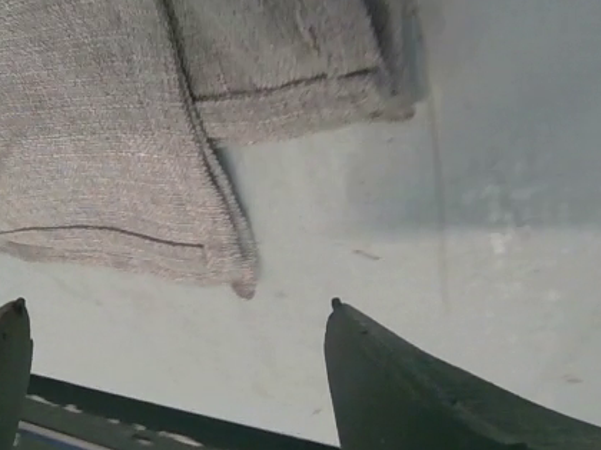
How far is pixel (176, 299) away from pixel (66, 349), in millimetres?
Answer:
Estimated: 101 millimetres.
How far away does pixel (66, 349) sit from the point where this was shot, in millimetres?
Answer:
That's 280 millimetres.
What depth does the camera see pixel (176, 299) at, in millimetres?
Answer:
Maybe 214 millimetres.
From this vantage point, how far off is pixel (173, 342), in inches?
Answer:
Pixel (173, 342) sits about 9.4 inches away.
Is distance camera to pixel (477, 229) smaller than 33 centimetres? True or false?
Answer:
true
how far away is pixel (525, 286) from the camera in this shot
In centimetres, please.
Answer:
I'd estimate 15.7 centimetres.
